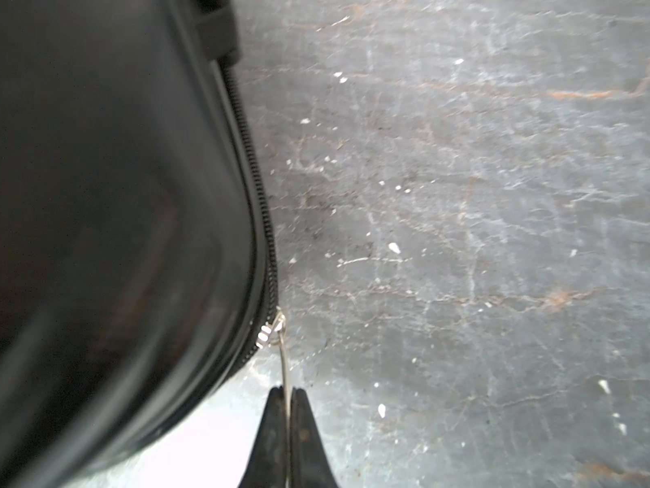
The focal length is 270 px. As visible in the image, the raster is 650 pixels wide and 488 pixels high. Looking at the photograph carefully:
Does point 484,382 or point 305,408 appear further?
point 484,382

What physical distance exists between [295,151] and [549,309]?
21.7 centimetres

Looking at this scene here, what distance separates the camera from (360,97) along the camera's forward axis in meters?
0.241

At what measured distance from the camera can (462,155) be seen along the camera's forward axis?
23.8 centimetres

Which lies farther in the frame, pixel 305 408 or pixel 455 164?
pixel 455 164

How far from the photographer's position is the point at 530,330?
210mm

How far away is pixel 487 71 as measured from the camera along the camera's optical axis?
0.261m

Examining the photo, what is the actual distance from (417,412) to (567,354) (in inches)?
4.47

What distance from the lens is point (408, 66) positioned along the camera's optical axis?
0.254 m

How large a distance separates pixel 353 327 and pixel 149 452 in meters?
0.152

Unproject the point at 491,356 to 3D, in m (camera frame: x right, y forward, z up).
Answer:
(0.113, 0.203, -0.072)

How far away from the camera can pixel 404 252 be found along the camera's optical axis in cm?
21.3

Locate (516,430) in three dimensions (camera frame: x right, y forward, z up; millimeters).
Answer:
(123, 193, -113)

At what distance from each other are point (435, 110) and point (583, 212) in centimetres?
13.6

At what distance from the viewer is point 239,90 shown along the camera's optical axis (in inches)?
9.04

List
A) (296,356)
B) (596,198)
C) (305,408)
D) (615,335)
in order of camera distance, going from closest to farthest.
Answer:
1. (305,408)
2. (296,356)
3. (615,335)
4. (596,198)

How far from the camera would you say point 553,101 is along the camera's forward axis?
10.26 inches
